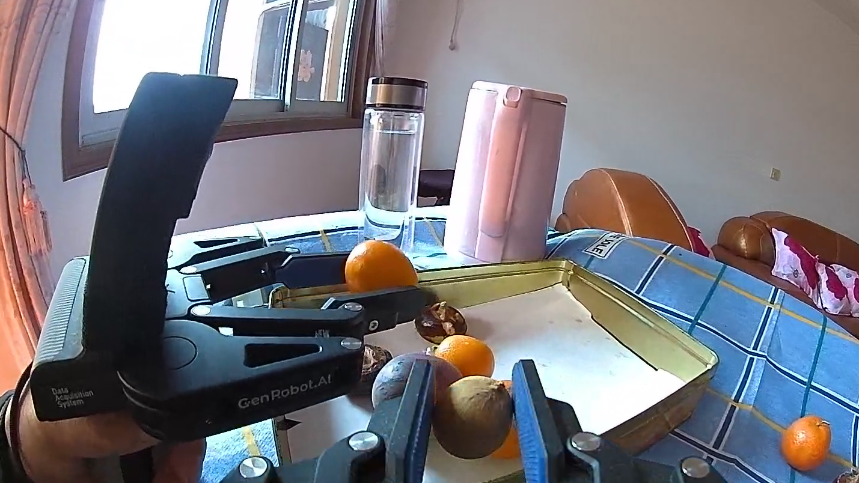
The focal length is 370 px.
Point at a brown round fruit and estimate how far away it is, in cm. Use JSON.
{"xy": [440, 321], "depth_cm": 28.2}
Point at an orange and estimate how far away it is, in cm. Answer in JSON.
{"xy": [377, 264], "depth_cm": 18.2}
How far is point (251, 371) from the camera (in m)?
0.091
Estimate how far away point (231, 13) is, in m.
0.962
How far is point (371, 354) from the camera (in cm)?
22.8
